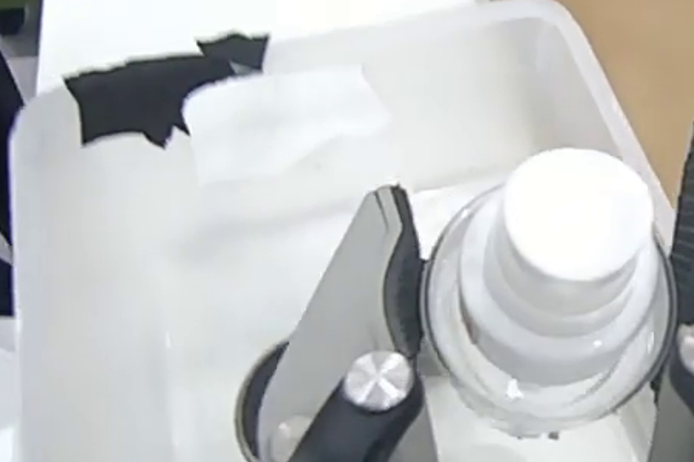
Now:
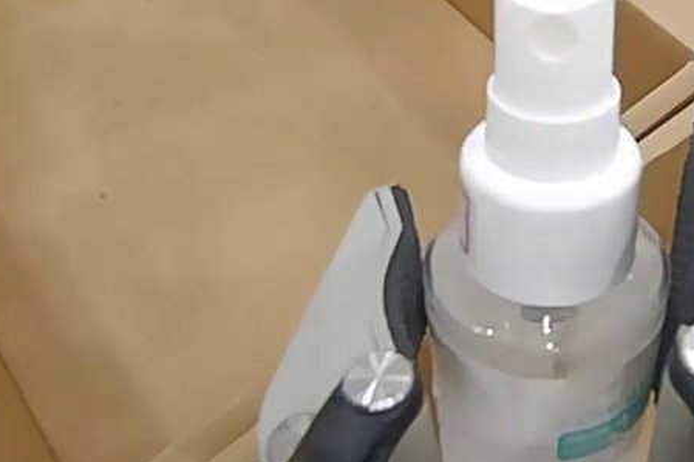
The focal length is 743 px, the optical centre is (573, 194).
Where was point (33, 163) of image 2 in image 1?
hidden
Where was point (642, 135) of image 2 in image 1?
out of view
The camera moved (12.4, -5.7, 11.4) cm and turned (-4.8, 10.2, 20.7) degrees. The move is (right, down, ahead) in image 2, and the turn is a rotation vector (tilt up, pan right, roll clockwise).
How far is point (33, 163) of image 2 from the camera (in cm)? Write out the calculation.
In image 1: hidden, so can't triangulate
Estimated depth ≈ 26.1 cm
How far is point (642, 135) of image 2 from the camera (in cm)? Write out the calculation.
In image 1: out of view, so can't triangulate
Estimated depth ≈ 20.6 cm
